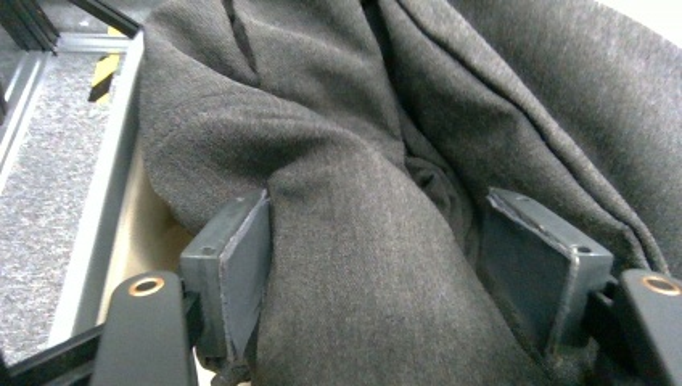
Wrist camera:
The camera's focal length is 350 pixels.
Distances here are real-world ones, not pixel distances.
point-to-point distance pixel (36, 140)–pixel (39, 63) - 336 mm
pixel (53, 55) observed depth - 1186 mm
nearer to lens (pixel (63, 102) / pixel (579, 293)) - pixel (579, 293)
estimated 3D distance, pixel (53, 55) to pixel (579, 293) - 1599 mm
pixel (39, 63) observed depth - 1159 mm
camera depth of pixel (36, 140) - 1014 mm
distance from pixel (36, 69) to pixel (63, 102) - 181 mm
